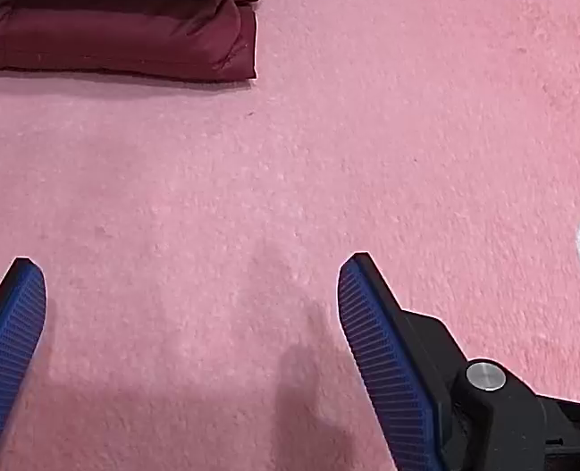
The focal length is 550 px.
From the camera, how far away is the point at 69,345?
0.436 ft

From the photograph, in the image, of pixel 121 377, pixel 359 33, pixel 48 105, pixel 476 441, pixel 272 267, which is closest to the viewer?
pixel 476 441

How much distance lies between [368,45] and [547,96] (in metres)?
0.086

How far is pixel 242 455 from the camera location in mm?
125

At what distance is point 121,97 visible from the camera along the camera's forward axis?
190 mm

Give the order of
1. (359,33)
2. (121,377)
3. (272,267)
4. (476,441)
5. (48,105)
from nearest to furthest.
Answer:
1. (476,441)
2. (121,377)
3. (272,267)
4. (48,105)
5. (359,33)

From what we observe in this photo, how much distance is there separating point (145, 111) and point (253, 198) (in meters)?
0.053

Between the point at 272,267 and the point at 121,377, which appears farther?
the point at 272,267

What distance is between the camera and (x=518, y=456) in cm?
6.9

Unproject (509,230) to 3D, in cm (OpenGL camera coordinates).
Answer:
(7.4, -0.1, -17.6)

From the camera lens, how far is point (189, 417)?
0.128m

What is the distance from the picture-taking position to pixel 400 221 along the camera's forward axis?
6.79 inches

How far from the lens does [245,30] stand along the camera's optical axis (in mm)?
199

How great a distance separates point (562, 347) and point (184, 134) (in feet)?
0.462

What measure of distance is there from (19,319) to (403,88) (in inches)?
6.63

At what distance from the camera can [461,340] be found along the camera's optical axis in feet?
0.491

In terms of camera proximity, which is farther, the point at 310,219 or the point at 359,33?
the point at 359,33

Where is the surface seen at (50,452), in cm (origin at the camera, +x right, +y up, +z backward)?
(-5.3, -5.4, -11.6)

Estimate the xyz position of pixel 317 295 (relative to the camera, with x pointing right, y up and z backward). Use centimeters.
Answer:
(0.8, -1.7, -15.4)

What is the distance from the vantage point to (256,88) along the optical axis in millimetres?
203

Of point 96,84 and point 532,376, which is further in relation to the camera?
point 96,84

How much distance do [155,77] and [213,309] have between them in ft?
0.322

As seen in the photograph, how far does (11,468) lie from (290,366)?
0.073 meters
